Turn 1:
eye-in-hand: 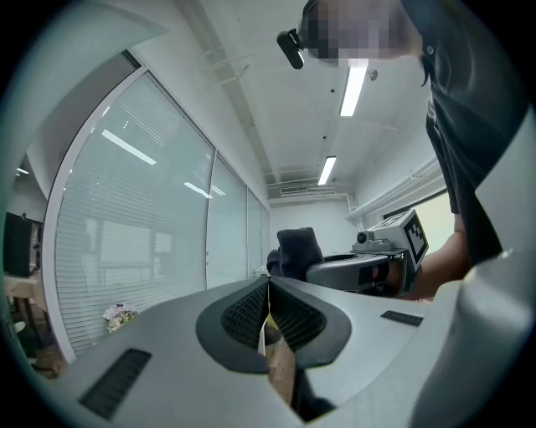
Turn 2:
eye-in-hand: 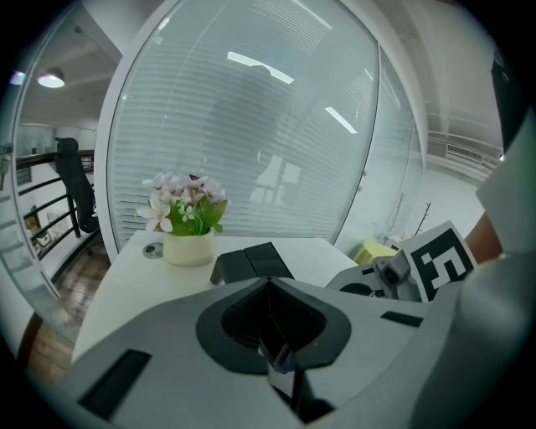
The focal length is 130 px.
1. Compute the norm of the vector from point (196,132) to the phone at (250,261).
About 1.2ft
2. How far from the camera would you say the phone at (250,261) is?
About 0.7ft
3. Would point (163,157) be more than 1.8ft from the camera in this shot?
No
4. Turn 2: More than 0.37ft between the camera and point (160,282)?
Yes
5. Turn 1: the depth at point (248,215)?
About 6.9ft
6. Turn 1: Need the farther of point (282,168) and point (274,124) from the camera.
Point (282,168)
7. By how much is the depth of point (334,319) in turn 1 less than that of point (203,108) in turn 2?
0.7ft
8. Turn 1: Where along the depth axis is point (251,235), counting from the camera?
About 7.2ft
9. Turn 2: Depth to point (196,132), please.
About 0.9ft
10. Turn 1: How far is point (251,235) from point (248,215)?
About 1.2ft
